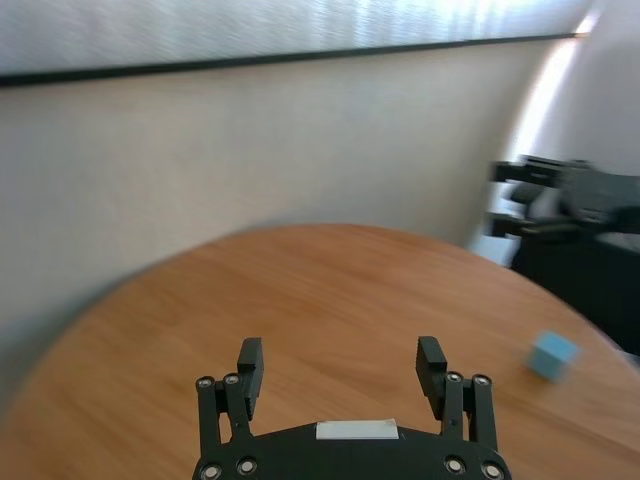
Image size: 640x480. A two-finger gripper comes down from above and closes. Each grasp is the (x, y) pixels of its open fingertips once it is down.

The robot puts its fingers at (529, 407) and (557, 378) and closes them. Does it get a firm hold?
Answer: No

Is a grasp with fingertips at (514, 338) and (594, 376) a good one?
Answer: Yes

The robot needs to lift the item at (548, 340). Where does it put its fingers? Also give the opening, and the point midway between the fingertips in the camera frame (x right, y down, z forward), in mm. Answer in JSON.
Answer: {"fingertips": [[533, 340], [557, 387]], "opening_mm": 59, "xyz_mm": [228, 118, 387]}

